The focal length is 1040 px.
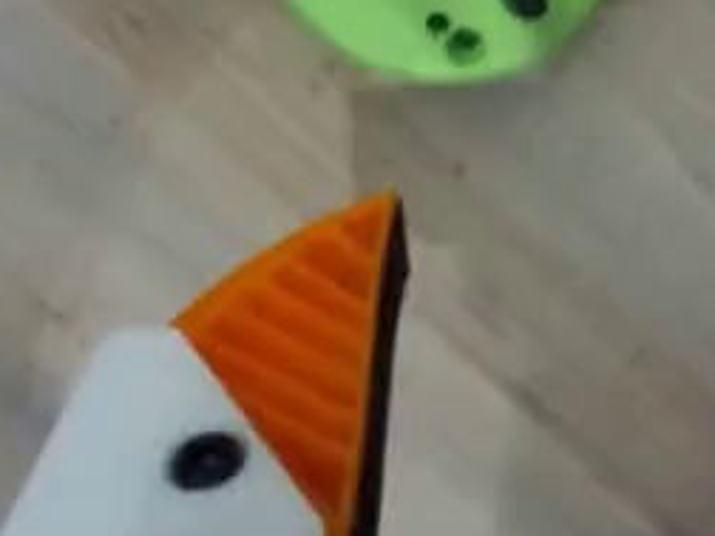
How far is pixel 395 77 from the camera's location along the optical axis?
11.11 inches

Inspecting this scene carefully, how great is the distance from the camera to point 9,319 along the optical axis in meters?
0.33

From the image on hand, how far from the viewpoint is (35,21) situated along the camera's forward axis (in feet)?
0.95

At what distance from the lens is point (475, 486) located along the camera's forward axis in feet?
1.12

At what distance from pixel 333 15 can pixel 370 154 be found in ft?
0.16

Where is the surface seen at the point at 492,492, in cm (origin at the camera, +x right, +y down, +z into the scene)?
(4.4, 7.3, 34.2)

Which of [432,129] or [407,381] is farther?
[407,381]

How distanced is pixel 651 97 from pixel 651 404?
10.1cm

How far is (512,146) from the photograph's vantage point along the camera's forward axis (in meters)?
0.29

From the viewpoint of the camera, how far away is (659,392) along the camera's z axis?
31.8 cm

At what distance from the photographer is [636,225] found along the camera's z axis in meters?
0.29

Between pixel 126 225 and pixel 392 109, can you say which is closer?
pixel 392 109

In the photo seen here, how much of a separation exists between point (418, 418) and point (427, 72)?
0.395 ft

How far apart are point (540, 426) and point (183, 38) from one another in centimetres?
15.8

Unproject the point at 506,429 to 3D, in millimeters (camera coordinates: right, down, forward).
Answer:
(47, 51, 330)

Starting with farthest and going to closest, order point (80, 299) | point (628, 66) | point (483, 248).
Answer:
point (80, 299) > point (483, 248) > point (628, 66)

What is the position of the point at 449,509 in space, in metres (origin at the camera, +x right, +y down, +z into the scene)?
(0.031, 0.078, 0.347)

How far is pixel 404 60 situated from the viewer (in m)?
0.26

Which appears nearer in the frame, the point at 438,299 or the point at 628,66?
the point at 628,66

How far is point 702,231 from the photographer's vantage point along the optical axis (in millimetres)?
291

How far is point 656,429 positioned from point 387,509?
0.09 meters

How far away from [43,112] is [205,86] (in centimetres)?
4.4

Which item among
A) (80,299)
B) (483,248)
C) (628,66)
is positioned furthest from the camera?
(80,299)
